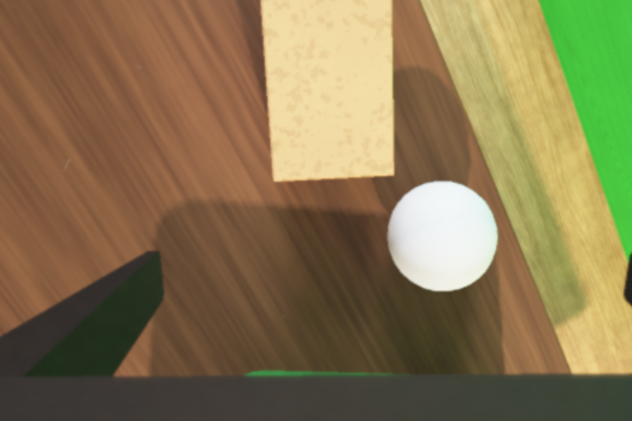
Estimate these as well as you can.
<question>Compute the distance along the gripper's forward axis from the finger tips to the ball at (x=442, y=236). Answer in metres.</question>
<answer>about 0.119 metres</answer>
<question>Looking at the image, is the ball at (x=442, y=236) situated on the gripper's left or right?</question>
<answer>right</answer>
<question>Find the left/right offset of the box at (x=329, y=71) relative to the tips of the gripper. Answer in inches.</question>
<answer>0.8 inches left</answer>
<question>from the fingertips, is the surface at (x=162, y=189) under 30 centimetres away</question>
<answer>yes</answer>
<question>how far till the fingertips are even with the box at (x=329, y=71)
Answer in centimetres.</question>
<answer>about 11.0 centimetres</answer>
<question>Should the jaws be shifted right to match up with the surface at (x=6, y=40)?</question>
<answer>no</answer>
